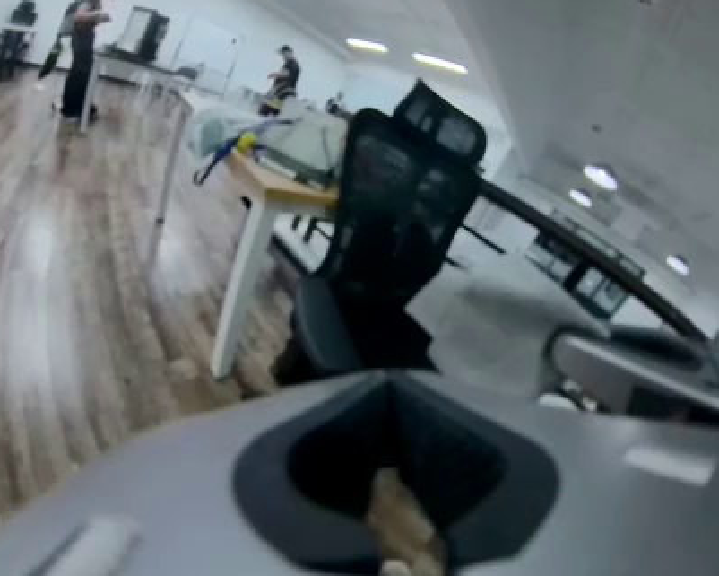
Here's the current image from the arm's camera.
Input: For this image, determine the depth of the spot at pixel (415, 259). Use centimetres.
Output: 85.9 centimetres
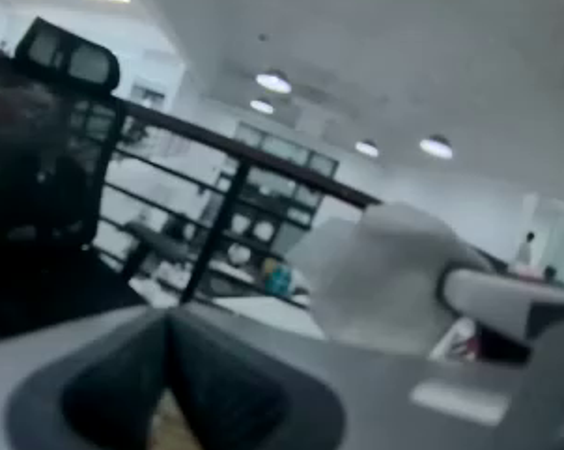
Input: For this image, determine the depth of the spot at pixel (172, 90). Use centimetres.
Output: 488.1 centimetres
